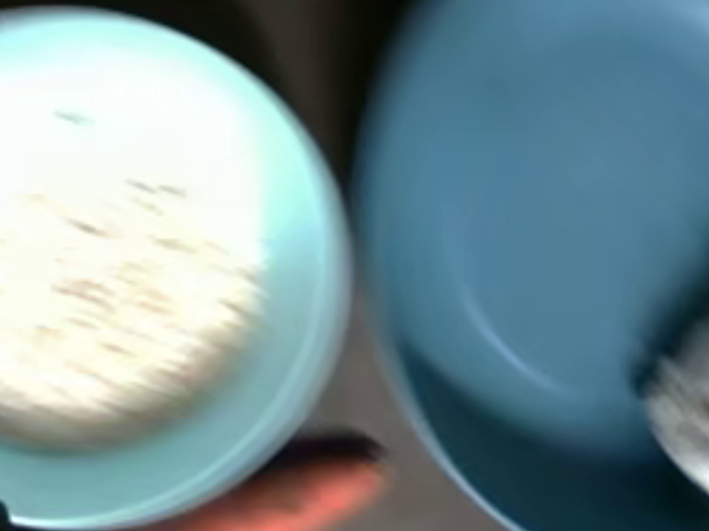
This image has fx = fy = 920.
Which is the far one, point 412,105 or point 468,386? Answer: point 468,386
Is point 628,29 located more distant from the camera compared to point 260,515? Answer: yep
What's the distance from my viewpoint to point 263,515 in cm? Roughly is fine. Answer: 26 cm
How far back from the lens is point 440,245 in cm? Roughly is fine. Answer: 28 cm
